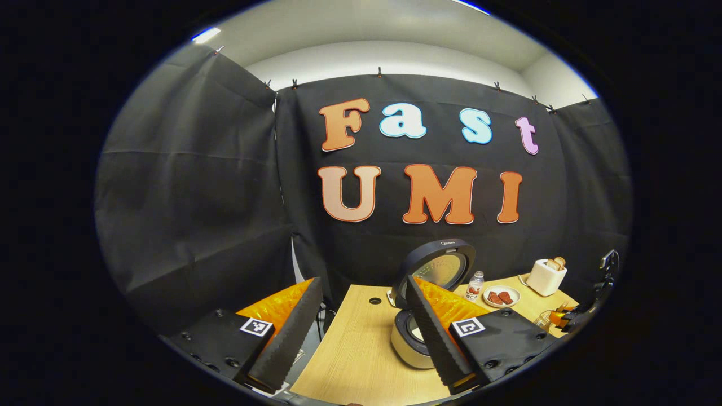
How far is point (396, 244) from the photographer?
34.99 inches

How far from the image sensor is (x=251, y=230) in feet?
2.261

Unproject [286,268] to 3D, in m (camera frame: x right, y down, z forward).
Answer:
(-0.420, 0.409, 0.908)

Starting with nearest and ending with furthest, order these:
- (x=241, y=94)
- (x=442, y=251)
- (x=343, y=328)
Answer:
(x=442, y=251) < (x=343, y=328) < (x=241, y=94)

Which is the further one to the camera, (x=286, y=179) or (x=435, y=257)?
(x=286, y=179)

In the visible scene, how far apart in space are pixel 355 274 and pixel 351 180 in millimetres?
623

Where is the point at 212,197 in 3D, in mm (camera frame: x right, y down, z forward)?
(-542, -32, 495)

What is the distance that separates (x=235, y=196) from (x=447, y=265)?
0.812 meters

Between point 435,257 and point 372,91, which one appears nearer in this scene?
point 435,257

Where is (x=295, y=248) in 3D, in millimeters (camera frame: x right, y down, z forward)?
(-388, 292, 1001)

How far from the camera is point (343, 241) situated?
3.198 ft

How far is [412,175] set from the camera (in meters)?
0.824

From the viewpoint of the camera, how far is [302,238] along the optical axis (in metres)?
1.023

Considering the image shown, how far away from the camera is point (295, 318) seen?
8.1 centimetres

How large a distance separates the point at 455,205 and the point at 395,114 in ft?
2.013

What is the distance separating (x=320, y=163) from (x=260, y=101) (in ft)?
1.915

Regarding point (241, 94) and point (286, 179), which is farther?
point (286, 179)

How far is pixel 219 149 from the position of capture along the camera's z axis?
52.6 centimetres

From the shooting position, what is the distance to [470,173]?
76.9 cm

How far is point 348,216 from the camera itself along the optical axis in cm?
92.7

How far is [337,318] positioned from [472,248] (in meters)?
0.581

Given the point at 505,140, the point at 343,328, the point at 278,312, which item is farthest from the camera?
the point at 505,140

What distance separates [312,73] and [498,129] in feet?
4.002
